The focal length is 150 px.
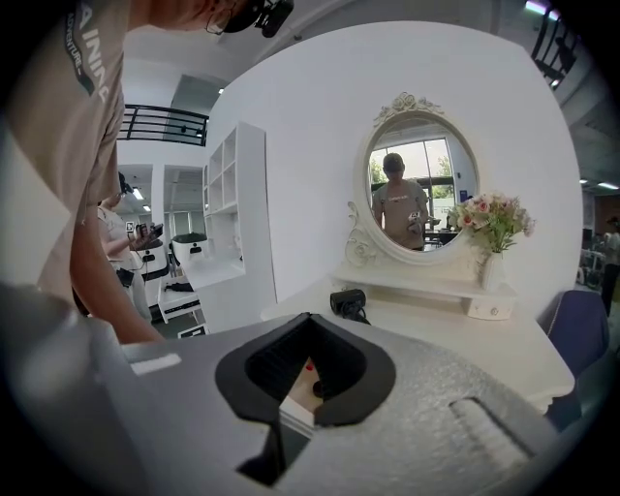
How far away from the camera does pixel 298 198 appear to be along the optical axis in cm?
87.6

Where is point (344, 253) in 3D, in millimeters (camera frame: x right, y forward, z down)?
(171, 723, 46)

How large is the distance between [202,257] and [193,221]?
2847mm

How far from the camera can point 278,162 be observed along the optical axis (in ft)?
3.146

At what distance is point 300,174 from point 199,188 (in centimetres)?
441.0

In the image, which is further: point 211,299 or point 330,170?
point 211,299

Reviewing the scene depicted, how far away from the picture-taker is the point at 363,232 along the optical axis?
622 mm

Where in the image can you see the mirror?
(422, 184)

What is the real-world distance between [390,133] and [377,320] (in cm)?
73.1

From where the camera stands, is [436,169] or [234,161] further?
[234,161]

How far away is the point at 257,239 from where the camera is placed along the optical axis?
41.14 inches

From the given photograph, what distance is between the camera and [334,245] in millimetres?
756

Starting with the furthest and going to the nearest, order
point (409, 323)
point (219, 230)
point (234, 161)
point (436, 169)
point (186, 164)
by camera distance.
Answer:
point (186, 164) → point (219, 230) → point (234, 161) → point (436, 169) → point (409, 323)

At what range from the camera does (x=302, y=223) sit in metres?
0.886

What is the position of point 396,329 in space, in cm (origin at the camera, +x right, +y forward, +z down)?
(25.3, 35.7, 25.1)

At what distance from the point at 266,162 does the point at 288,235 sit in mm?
624

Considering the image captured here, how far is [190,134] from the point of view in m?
2.186

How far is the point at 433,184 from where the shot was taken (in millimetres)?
448
